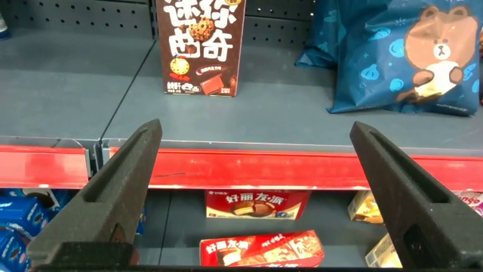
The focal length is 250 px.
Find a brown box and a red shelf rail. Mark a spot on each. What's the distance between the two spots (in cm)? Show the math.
Brown box: at (200, 45), depth ~ 27.4 cm
Red shelf rail: at (241, 168), depth ~ 25.1 cm
Gap across the image ~ 14.2 cm
Depth gap = 27.4 - 25.1 = 2.3 cm
Straight-line distance = sqrt(gap across the image**2 + depth gap**2) = sqrt(14.2**2 + 2.3**2) = 14.4 cm
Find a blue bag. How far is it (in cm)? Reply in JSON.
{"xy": [399, 52], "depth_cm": 28.0}
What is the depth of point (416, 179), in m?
0.087
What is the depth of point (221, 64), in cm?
29.4
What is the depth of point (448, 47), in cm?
27.9
